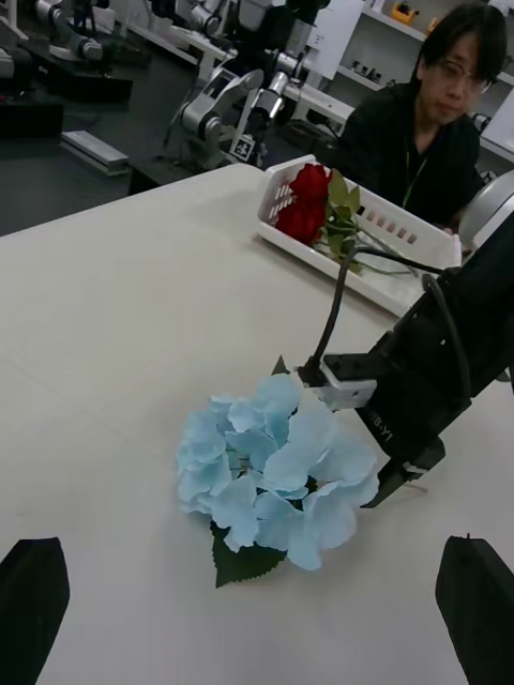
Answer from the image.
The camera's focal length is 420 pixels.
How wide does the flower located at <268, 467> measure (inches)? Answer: Maybe 5 inches.
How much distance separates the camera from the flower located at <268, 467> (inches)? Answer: The camera is 11 inches from the flower located at <268, 467>.
